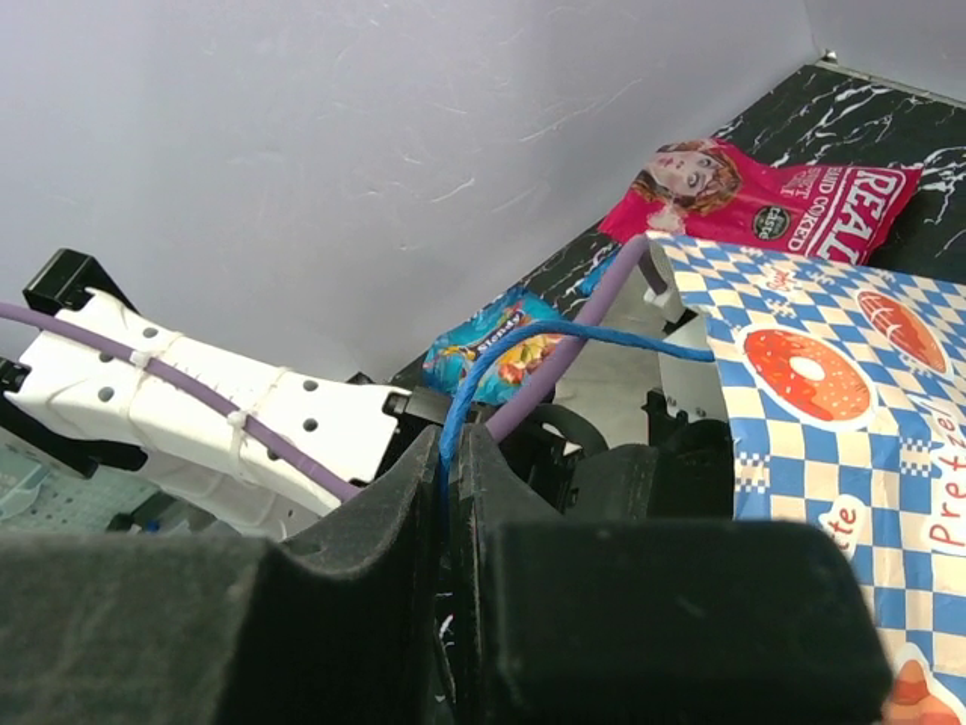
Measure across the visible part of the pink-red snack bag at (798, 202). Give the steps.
True size ≈ 23.2 cm
Edge pixels: (632, 187), (898, 212)
Apparent size = sqrt((898 - 632)^2 + (212 - 187)^2) = 267 px
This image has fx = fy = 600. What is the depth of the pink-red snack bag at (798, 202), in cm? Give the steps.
Distance from the camera = focal length * true size / apparent size = 600 * 23.2 / 267 = 52.1 cm
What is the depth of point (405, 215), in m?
0.731
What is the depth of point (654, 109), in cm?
73.9
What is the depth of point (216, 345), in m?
0.766
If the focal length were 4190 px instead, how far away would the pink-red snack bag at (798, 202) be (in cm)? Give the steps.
Distance from the camera = focal length * true size / apparent size = 4190 * 23.2 / 267 = 364.1 cm
